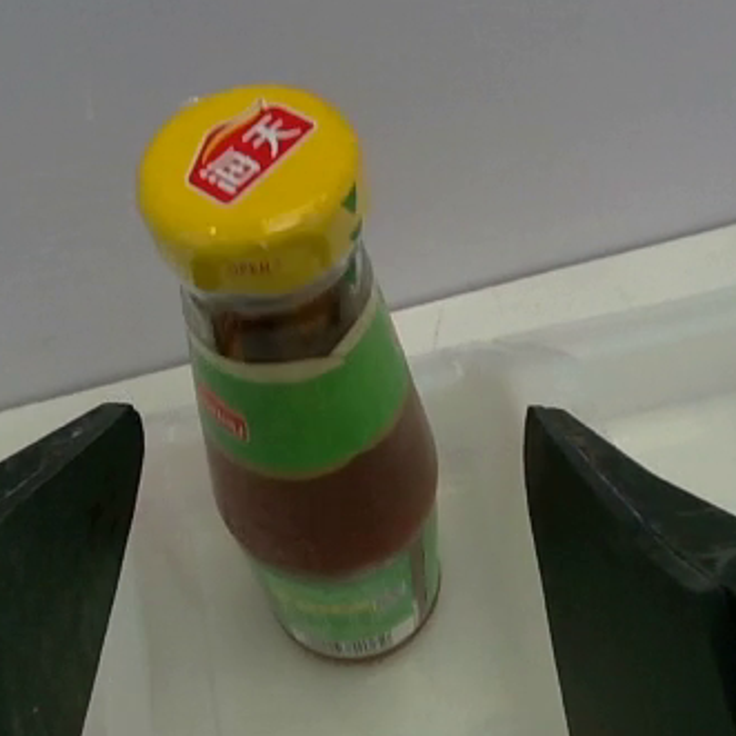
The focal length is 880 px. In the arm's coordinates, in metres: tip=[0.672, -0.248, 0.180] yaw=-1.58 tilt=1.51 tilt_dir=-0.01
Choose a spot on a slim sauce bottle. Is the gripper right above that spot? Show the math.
Slim sauce bottle: pixel (305, 390)
Spot straight below the gripper: (327, 426)
Offset right in the image: about -0.003 m
Offset up in the image: about 0.002 m
Image right, in the arm's axes = (cos(yaw), sin(yaw)) = (cos(-1.58), sin(-1.58)) = (-0.009, -1.000)
Image up, in the arm's axes = (-sin(yaw), cos(yaw)) = (1.000, -0.009)
Move = offset right * image right + offset up * image up = -0.003 * (-0.009, -1.000) + 0.002 * (1.000, -0.009) = (0.002, 0.003) m
Goal = tip + move = (0.672, -0.248) + (0.002, 0.003) = (0.674, -0.245) m
Distance to move = sqrt(0.002^2 + 0.003^2) = 0.004 m
Lined up (within 0.02 m)? 0.004 < 0.02, so yes
